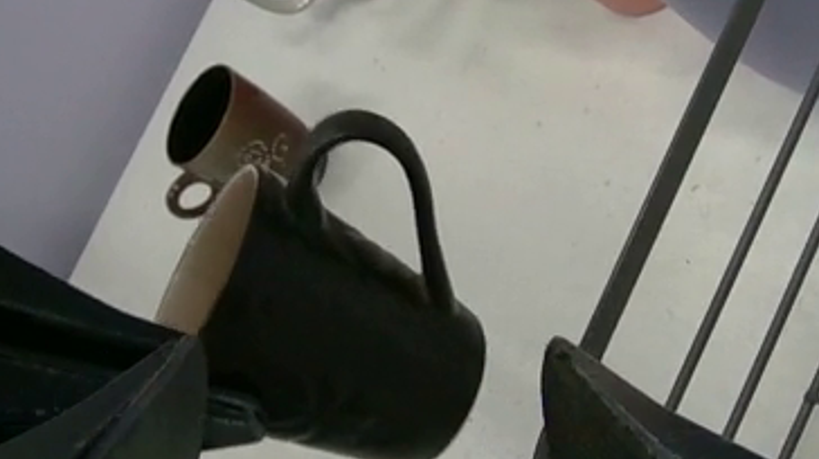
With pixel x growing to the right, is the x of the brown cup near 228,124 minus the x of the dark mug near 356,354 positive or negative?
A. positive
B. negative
B.
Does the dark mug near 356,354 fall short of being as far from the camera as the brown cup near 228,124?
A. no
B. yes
B.
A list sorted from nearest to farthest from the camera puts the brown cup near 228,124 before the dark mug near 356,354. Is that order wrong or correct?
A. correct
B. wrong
B.
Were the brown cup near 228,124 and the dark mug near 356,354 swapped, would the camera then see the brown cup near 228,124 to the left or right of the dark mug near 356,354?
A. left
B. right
B.
